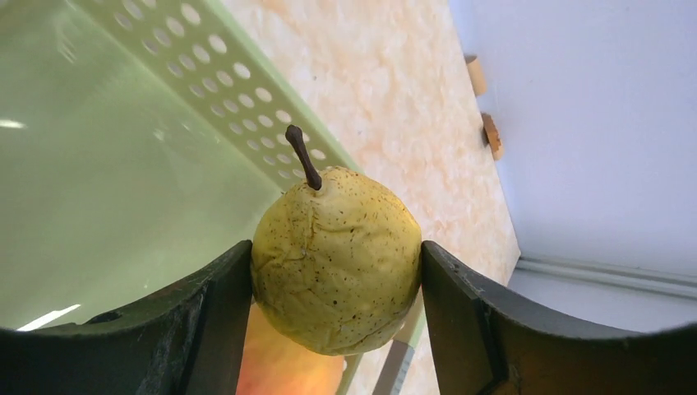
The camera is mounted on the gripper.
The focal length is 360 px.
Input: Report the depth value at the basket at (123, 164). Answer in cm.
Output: 19.3cm
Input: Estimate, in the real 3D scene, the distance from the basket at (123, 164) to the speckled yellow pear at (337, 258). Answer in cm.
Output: 14.8cm
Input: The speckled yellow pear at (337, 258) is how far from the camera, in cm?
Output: 11.6cm
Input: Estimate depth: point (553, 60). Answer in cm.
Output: 43.3cm
